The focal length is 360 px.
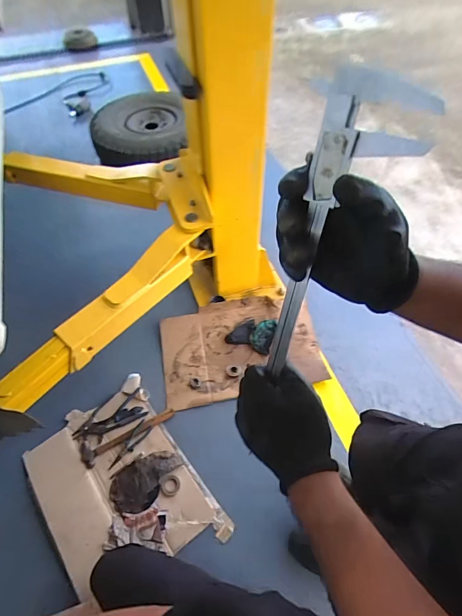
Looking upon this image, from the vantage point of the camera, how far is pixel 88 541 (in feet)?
3.74

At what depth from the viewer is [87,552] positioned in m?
1.12

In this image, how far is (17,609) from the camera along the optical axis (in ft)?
3.89

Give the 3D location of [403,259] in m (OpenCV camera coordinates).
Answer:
(0.145, -0.041, 0.306)

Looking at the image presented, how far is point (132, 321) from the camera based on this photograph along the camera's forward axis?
118.8 centimetres

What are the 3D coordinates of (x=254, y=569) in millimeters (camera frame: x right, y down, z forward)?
(71, 779, 1085)

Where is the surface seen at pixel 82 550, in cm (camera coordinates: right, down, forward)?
(-46.0, 75.1, 113.0)

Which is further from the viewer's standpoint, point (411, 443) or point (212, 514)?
point (212, 514)

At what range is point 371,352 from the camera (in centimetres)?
152.6

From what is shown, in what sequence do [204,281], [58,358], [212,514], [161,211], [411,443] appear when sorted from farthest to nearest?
[204,281] → [161,211] → [212,514] → [58,358] → [411,443]

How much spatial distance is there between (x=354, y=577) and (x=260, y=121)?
0.97m

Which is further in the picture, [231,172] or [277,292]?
[277,292]

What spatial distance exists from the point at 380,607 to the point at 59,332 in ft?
3.38

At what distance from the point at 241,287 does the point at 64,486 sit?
3.392ft

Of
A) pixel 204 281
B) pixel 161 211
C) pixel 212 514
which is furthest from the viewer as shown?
pixel 204 281

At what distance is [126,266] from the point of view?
1976 mm

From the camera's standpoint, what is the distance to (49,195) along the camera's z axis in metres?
1.70

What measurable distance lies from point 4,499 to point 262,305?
121.3 cm

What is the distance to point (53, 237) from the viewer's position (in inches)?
69.38

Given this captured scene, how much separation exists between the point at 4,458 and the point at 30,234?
1001mm

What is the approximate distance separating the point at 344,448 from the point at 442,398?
1.514ft

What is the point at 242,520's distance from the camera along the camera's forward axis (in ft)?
3.90

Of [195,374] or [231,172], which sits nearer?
[231,172]
